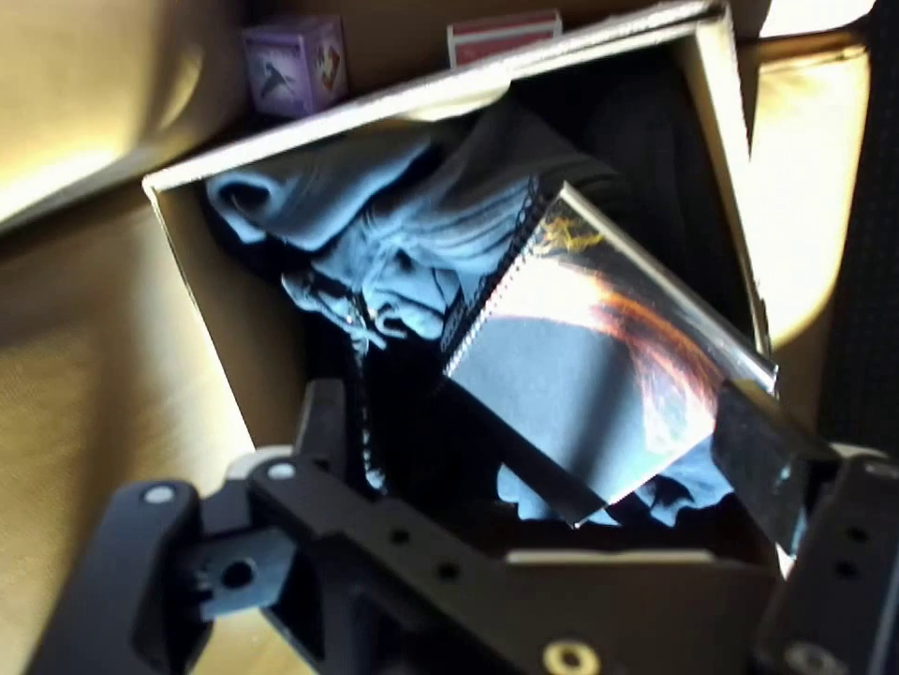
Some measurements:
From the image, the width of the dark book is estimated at 153 mm.
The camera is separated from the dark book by 408 mm.
